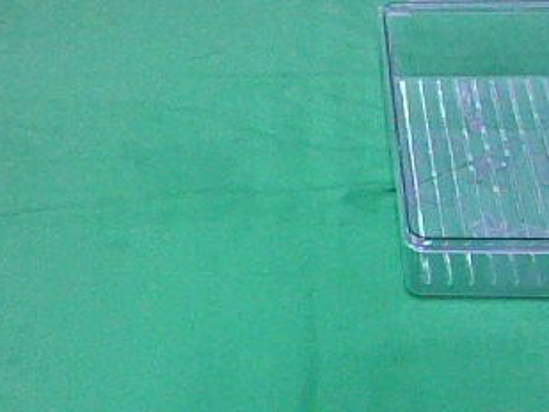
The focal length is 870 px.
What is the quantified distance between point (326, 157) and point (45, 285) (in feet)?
0.570

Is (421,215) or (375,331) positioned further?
(421,215)

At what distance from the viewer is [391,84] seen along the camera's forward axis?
50.3 cm

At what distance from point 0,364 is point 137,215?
110 mm

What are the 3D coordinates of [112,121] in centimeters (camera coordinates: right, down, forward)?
(-9.8, -5.1, 53.0)

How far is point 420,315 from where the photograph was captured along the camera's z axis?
1.422 feet

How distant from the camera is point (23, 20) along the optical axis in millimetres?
599

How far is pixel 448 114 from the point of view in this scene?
1.747 feet

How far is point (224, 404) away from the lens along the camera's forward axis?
400mm

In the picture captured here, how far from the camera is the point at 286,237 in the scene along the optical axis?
0.468 m

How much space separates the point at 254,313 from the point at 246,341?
1.7cm

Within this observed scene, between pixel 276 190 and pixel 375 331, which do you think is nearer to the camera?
pixel 375 331

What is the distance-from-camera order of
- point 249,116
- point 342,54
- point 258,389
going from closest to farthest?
point 258,389 → point 249,116 → point 342,54

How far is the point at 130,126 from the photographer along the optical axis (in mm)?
527

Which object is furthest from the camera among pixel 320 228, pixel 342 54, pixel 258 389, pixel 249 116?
pixel 342 54

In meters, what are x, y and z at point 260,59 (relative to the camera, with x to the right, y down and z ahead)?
(-0.009, -0.094, 0.570)

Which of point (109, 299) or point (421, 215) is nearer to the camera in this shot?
point (109, 299)

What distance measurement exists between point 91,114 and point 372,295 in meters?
0.211

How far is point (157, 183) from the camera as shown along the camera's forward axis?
19.49 inches

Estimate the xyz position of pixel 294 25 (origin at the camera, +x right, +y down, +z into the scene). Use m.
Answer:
(0.013, -0.120, 0.593)

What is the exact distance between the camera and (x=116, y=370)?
0.413 metres

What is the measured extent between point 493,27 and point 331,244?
0.180m

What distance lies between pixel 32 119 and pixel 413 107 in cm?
23.0
